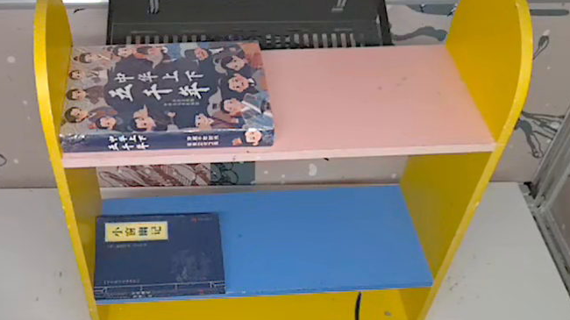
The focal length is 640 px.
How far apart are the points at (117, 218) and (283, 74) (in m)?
0.33
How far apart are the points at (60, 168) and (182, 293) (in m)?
0.27
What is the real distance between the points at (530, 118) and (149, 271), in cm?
76.0
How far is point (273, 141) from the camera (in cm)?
70.7
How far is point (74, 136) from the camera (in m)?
0.69
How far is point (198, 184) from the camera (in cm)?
125.3
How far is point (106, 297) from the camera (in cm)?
89.2
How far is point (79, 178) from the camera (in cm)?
71.9
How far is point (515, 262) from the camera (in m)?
1.12
